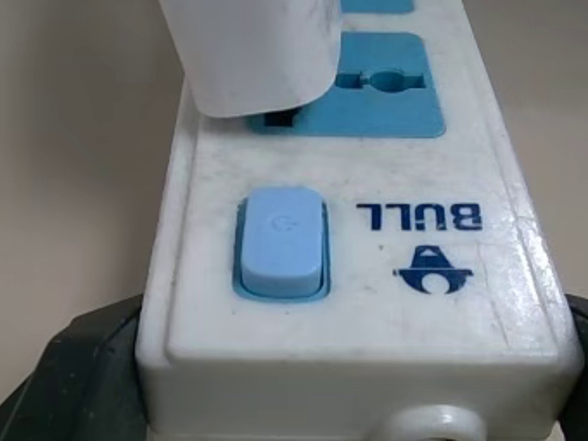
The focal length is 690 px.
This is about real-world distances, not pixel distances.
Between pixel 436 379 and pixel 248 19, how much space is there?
55mm

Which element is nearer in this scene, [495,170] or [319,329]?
[319,329]

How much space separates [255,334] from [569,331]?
1.58 inches

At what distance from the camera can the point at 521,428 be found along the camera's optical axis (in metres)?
0.092

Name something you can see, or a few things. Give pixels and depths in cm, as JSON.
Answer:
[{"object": "blue switch", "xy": [281, 241], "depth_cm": 9.1}]

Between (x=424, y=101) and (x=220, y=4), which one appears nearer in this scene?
(x=220, y=4)

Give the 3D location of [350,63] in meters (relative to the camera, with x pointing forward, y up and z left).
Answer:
(0.128, 0.029, -0.010)

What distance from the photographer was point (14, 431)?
65 millimetres

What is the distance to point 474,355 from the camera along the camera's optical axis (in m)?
0.083

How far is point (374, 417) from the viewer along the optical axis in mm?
90

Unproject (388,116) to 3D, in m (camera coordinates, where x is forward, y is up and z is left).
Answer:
(0.117, 0.017, -0.016)

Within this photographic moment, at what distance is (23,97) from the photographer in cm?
16.5

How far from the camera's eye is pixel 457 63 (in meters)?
0.131

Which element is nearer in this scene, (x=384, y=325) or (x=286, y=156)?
(x=384, y=325)

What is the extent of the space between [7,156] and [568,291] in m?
0.121

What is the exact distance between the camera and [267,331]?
0.084 m

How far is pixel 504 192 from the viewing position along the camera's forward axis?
0.104 m

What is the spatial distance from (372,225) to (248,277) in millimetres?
21
